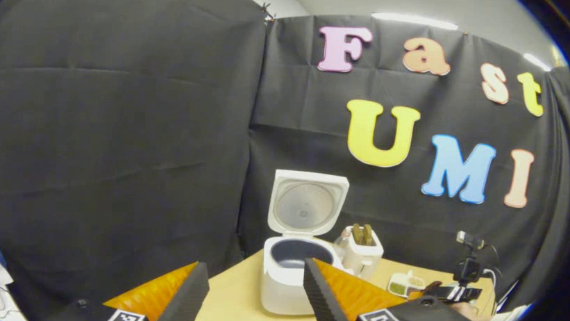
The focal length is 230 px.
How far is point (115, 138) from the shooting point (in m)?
0.583

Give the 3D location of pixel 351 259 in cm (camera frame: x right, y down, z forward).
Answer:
(25.3, 40.2, 70.9)

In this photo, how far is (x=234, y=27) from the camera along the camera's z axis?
99.0 centimetres

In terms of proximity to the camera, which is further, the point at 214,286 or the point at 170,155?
the point at 170,155

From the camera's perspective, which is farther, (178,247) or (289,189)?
(178,247)

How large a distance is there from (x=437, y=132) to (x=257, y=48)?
3.682 ft

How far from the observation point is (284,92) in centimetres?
119.7

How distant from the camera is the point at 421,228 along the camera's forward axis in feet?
2.986

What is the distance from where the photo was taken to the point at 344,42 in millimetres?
1049

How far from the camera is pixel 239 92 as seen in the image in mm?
1116

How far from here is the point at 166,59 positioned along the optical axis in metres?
0.695

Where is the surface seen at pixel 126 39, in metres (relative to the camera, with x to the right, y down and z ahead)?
(-0.535, -0.498, 0.513)

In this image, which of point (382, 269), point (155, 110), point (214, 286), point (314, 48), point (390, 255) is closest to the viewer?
point (214, 286)

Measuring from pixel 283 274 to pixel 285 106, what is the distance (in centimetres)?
96.5

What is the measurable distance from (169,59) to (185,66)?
83 millimetres

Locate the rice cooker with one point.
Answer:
(291, 266)

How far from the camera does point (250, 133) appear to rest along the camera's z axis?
4.153ft

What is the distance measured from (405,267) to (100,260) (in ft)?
4.270
